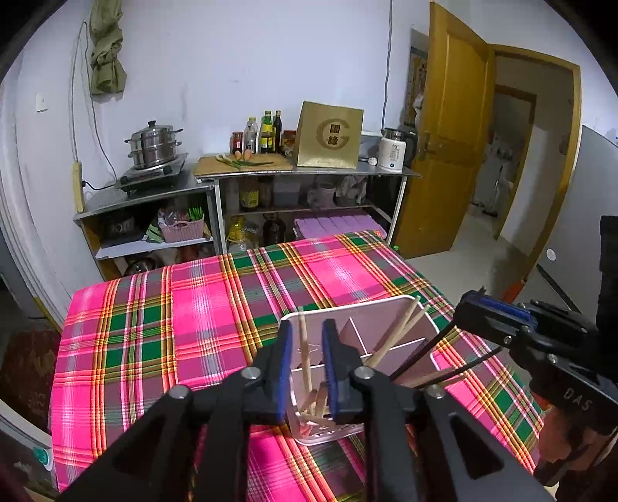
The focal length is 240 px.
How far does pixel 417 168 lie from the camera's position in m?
1.247

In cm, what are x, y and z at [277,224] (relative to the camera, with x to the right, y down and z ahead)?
(-18.1, -26.5, 152.1)

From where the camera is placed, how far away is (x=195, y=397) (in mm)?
64

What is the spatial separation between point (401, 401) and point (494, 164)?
164.50 inches

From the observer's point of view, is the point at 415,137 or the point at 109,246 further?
the point at 415,137

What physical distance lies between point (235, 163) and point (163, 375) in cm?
90.7

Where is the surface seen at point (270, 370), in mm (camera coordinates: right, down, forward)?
(-13, 39, 82)

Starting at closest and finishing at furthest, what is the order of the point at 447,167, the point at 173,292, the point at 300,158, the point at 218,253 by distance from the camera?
the point at 173,292
the point at 300,158
the point at 218,253
the point at 447,167

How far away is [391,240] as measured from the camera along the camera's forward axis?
1602 millimetres

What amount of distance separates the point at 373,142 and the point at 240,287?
4.054 ft

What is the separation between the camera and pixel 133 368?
10.34 inches

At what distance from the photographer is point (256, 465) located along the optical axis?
0.195 meters

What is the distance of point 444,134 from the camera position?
1.159 metres

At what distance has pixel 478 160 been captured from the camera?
55.14 inches

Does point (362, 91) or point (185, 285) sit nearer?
point (185, 285)

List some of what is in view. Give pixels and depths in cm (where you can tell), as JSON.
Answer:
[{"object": "yellow door", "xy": [452, 134], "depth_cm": 117.5}, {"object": "kettle", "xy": [391, 152], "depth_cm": 108.6}, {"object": "steamer pot", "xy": [154, 145], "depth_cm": 81.9}, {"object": "pale pink divided utensil holder", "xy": [390, 309], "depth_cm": 24.0}, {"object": "cardboard box", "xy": [328, 134], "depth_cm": 94.5}, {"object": "wooden chopstick", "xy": [304, 348]}]

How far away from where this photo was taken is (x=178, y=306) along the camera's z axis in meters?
0.373

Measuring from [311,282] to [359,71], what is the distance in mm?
1478
